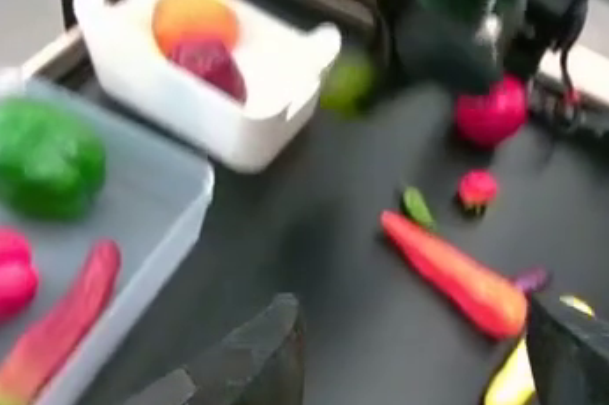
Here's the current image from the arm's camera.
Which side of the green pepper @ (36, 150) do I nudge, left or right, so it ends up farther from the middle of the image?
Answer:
right
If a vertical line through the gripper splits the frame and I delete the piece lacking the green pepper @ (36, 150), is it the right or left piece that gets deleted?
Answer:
right
